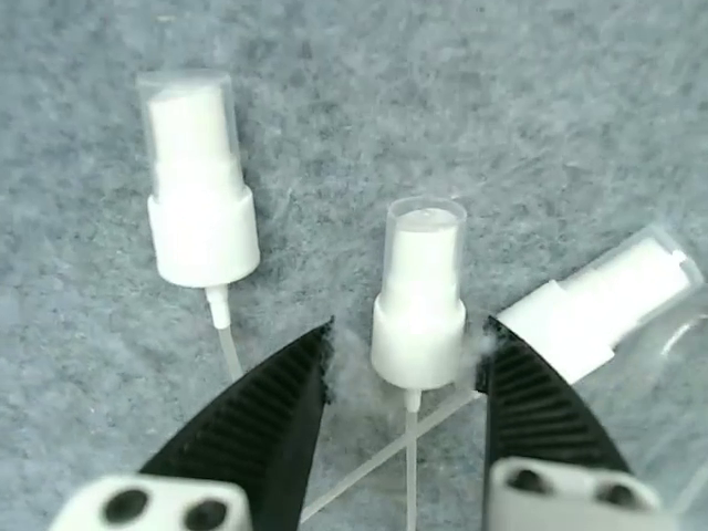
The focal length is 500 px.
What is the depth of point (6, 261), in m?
0.14
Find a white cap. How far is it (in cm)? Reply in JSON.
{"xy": [573, 320], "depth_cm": 12.5}
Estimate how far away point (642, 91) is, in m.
0.12
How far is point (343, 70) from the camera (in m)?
0.12
